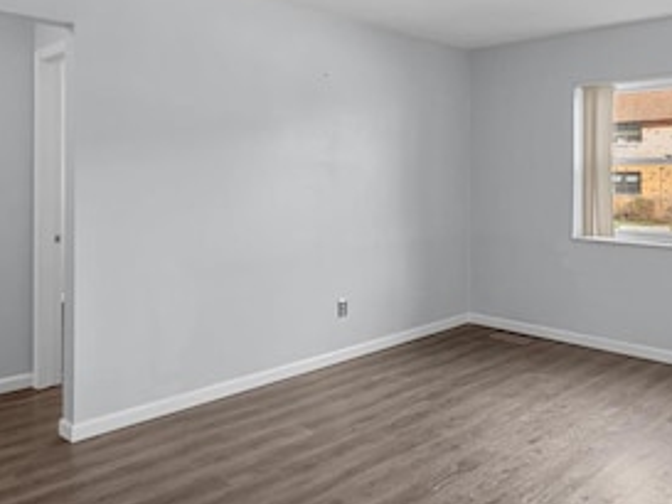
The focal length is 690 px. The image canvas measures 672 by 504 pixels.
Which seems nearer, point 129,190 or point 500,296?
point 129,190

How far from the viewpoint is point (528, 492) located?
9.83 feet

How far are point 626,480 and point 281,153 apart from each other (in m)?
2.81

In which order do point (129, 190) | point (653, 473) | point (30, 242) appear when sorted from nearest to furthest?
1. point (653, 473)
2. point (129, 190)
3. point (30, 242)

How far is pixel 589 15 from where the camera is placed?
452cm

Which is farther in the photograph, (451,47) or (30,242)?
(451,47)

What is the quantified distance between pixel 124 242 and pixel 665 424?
10.2 ft

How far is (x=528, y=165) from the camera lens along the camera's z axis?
557cm

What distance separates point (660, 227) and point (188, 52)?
3.53m

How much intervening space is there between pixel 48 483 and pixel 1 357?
1.59 m

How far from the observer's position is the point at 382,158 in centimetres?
527

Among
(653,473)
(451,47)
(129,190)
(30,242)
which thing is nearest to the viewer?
(653,473)

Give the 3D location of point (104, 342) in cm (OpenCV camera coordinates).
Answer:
(-119, 46, 384)

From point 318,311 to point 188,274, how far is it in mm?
1099

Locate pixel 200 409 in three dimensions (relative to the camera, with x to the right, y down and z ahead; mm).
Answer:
(-751, 884, 4189)

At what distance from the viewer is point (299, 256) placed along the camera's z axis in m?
4.77

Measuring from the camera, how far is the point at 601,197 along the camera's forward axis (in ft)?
17.1

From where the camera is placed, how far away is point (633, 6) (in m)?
4.21

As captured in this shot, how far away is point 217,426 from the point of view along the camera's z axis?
3910 millimetres

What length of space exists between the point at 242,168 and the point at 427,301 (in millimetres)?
2148

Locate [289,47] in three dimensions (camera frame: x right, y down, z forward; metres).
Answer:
(-0.30, -1.38, 4.54)

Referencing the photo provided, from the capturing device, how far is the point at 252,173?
4.43m
